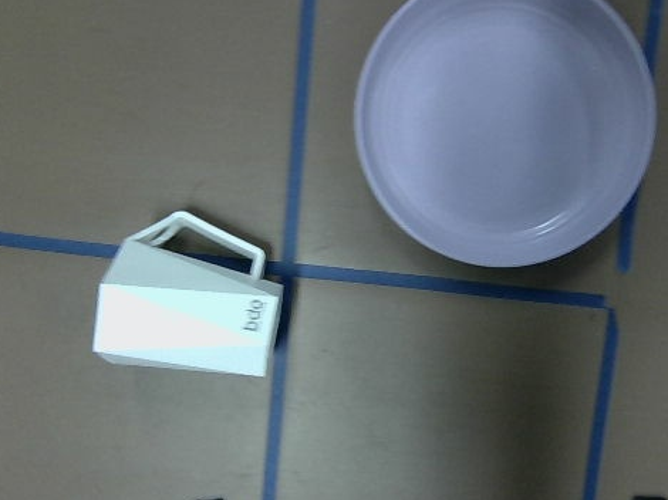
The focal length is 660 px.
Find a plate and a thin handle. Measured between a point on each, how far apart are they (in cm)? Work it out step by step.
Plate: pixel (505, 102), depth ≈ 46.0 cm
Thin handle: pixel (179, 220), depth ≈ 46.4 cm
Difference in the image plane ≈ 24.3 cm
Depth difference = 46.4 − 46.0 = 0.4 cm
Total distance = √(difference in the image plane² + depth difference²) = √(24.3² + 0.4²) = 24.3 cm
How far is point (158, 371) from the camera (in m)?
0.489
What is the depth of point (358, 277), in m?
0.480
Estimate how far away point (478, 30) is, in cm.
45.2
